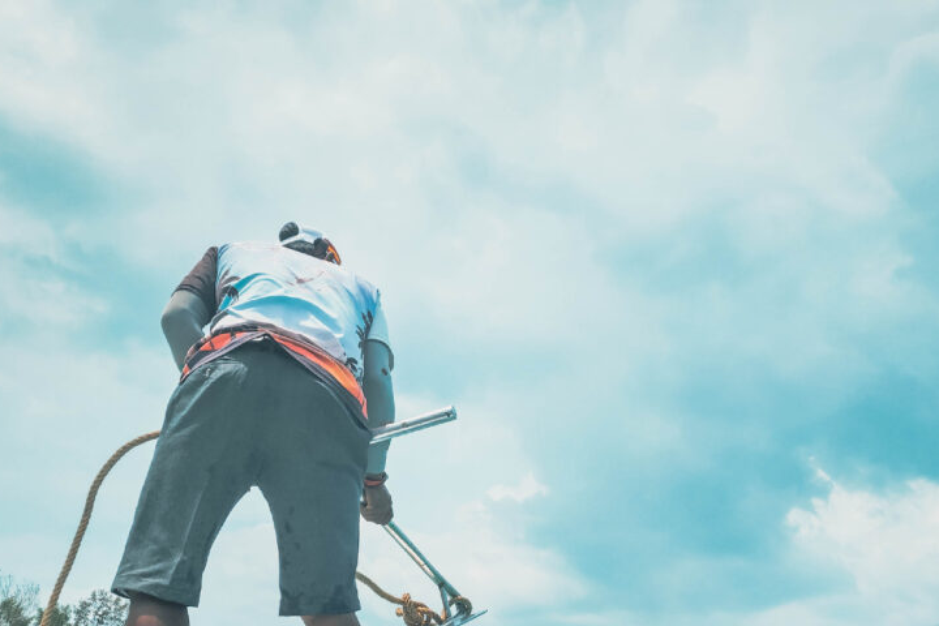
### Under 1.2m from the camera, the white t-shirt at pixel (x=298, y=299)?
no

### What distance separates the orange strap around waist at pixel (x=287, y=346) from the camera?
2.43m, roughly.

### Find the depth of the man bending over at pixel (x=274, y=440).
Estimated at 2.39m.

